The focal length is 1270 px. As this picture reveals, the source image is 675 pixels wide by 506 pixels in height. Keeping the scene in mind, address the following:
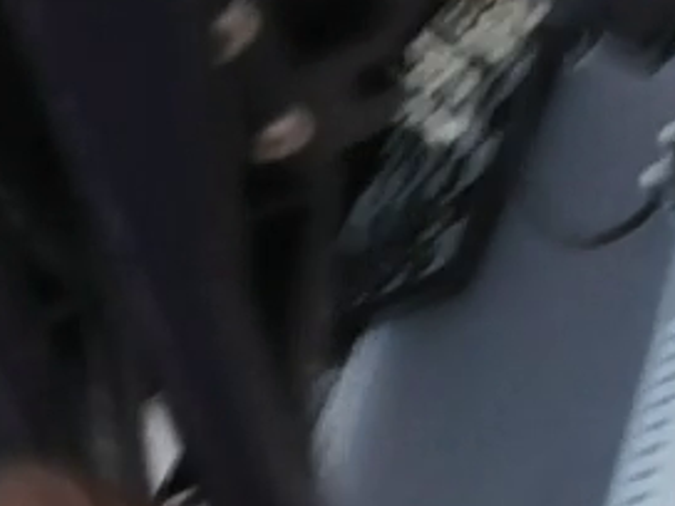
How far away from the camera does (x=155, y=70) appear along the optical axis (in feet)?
0.402

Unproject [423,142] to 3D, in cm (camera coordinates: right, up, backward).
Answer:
(6.4, 8.2, -93.7)

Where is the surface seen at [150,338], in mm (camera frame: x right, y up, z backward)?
(-18, -8, -118)

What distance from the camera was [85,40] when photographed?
12.4 centimetres

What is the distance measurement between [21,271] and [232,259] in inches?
0.86

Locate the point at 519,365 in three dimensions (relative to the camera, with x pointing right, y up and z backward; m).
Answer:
(0.095, -0.059, -0.656)

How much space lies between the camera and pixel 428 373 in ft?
2.511

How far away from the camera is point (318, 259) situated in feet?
0.536

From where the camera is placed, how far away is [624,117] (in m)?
0.694

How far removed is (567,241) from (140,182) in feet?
1.893

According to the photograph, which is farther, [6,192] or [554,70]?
[554,70]

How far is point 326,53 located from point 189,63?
0.162 ft

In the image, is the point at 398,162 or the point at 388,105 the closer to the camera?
the point at 388,105

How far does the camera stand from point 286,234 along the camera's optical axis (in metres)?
0.164

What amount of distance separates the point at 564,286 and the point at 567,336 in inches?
1.60

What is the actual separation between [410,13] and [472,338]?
57.0 centimetres

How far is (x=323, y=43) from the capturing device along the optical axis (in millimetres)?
171

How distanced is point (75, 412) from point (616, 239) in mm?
530

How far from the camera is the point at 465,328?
749mm

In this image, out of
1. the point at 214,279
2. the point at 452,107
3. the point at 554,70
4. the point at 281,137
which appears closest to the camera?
the point at 214,279

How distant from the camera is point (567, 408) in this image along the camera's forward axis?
585 millimetres

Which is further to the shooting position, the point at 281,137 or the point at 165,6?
the point at 281,137

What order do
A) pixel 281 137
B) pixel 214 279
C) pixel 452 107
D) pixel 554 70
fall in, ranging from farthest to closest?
pixel 452 107 → pixel 554 70 → pixel 281 137 → pixel 214 279
